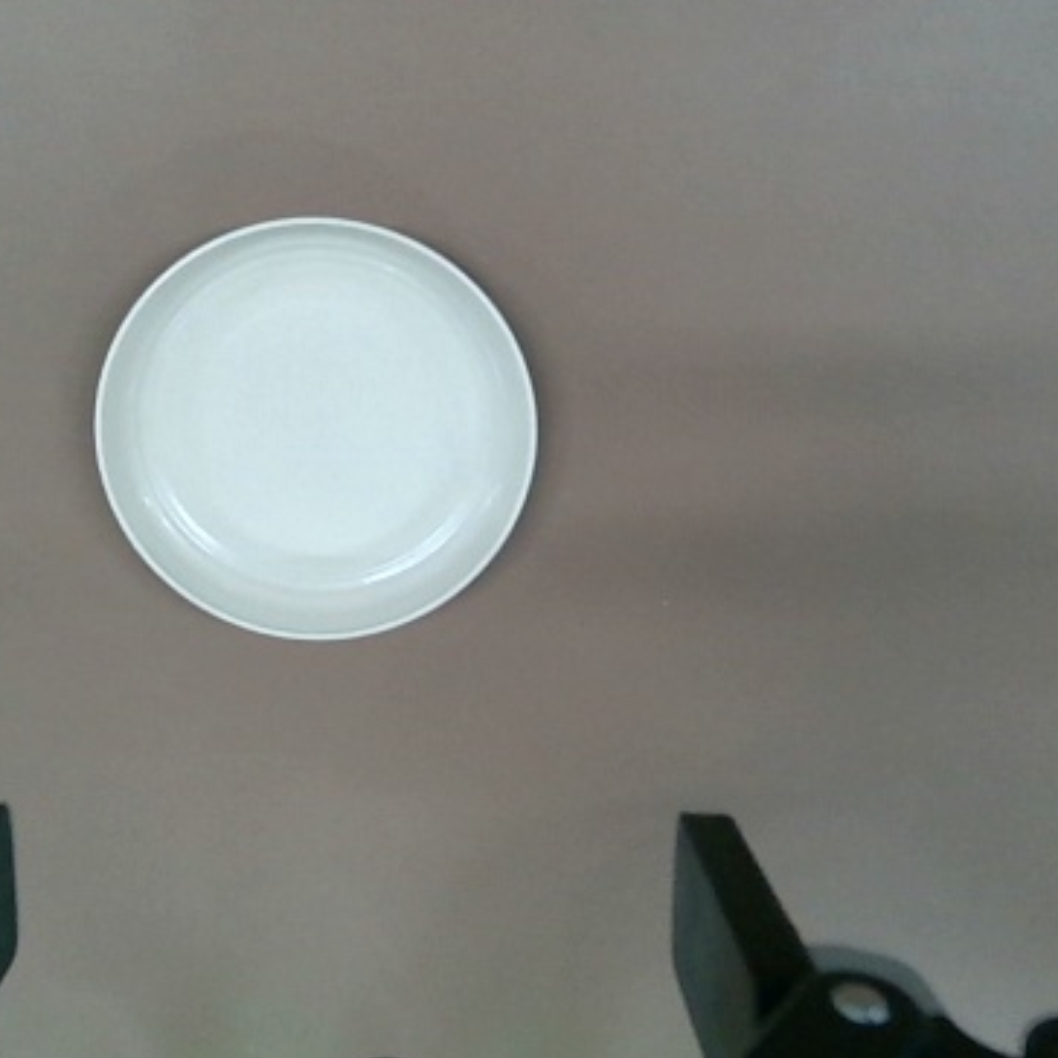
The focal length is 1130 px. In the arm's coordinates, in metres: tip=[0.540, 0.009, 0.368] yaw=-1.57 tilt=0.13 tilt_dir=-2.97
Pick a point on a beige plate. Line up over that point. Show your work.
Beige plate: pixel (315, 425)
Where the gripper would land: (377, 367)
Gap right in the picture ≈ -0.029 m
Gap up in the picture ≈ -0.027 m
Picture right, in the arm's axes = (cos(yaw), sin(yaw)) = (cos(-1.57), sin(-1.57)) = (0.001, -1.000)
Picture up, in the arm's axes = (-sin(yaw), cos(yaw)) = (1.000, 0.001)
Move = gap right × picture right + gap up × picture up = -0.029 × (0.001, -1.000) + (-0.027) × (1.000, 0.001) = (-0.027, 0.029) m
New position = tip + move = (0.540, 0.009) + (-0.027, 0.029) = (0.513, 0.038) m
Distance to move = √((-0.027)² + 0.029²) = 0.040 m
Lined up before the move (within 0.02 m)? 0.040 ≥ 0.02, so no
